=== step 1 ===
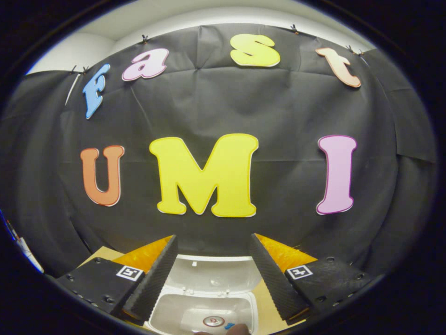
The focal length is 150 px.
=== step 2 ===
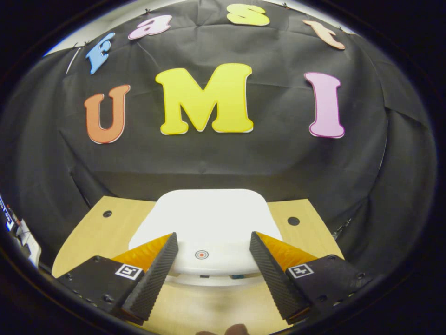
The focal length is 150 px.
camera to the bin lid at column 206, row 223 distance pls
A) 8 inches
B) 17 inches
A)
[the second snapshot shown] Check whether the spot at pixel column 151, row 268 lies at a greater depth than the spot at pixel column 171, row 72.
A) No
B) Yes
A)
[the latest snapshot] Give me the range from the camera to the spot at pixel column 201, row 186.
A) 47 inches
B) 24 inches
B)
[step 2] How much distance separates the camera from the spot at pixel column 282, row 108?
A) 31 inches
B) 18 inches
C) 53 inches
B)
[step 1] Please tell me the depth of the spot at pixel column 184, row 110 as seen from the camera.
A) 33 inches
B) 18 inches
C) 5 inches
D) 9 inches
B)
